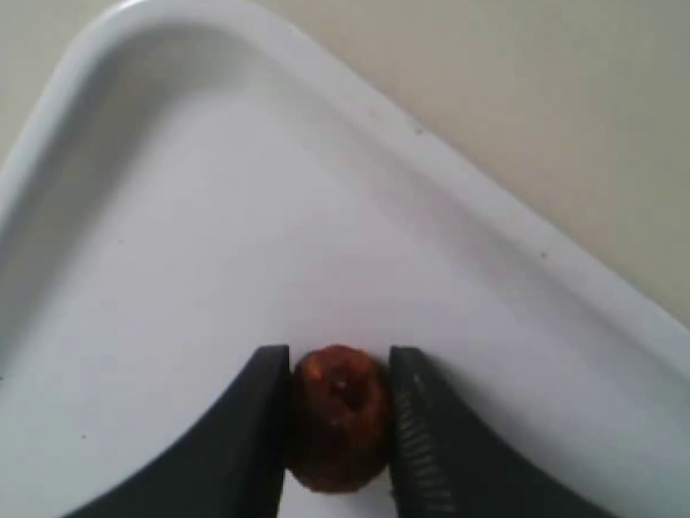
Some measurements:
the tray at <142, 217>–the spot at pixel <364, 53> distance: 6 cm.
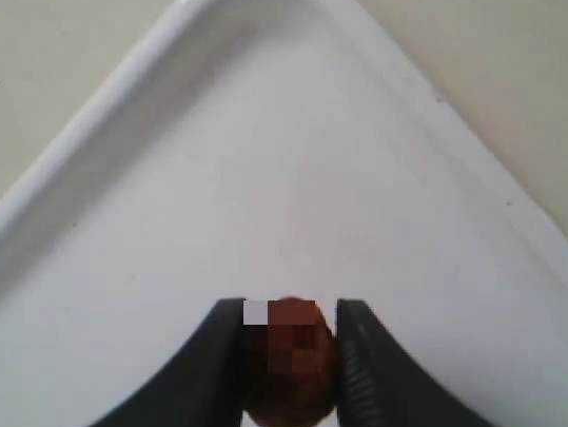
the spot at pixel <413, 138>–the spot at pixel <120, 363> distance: 13 cm.
